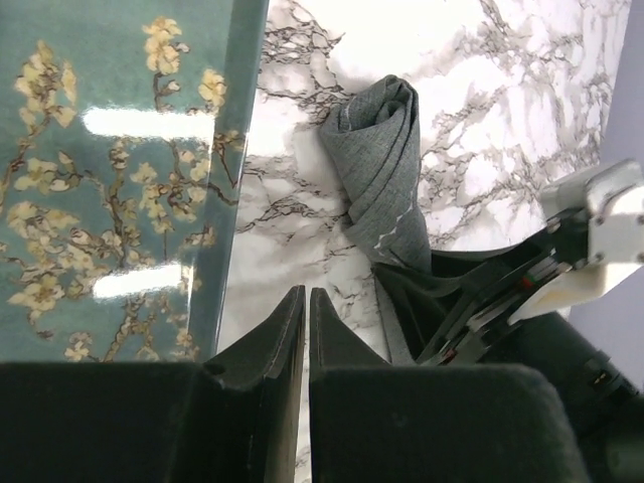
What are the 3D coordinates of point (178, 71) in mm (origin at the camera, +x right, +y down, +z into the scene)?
(-72, -85, 192)

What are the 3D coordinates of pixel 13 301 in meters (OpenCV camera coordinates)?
(-0.133, 0.023, 0.166)

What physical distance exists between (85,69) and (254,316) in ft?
0.529

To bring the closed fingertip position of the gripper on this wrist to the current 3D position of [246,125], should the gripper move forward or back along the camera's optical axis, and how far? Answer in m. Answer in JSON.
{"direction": "forward", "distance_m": 0.055}

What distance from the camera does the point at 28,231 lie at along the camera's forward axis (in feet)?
0.540

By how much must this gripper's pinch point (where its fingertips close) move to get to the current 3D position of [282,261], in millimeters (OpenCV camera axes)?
(-22, -9, 114)

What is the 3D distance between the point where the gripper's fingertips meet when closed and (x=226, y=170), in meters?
0.096

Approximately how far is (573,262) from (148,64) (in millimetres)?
214

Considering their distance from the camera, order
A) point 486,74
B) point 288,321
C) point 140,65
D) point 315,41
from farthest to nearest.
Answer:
point 486,74 > point 315,41 > point 140,65 > point 288,321

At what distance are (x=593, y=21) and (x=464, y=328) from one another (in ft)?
1.766

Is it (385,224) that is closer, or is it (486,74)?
(385,224)

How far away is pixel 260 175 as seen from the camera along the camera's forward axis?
0.239 meters

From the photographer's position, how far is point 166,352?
0.217m

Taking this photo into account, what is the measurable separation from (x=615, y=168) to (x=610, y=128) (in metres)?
0.625

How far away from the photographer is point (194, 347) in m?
0.225

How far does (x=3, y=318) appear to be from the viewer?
165mm

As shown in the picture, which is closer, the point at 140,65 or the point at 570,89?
the point at 140,65

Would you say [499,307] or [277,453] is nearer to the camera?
[277,453]

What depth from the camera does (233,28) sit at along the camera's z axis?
0.672 ft

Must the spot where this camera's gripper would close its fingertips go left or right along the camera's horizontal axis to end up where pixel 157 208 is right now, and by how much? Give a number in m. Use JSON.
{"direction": "left", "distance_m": 0.078}

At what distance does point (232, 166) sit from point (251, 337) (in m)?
0.133

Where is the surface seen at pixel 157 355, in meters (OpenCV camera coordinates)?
(-0.091, 0.059, 0.213)

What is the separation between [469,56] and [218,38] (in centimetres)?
25.0

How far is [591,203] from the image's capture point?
0.516ft

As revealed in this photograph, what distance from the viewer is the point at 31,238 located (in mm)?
166

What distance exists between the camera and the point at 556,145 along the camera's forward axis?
523mm

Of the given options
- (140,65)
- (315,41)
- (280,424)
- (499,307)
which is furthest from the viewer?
(315,41)
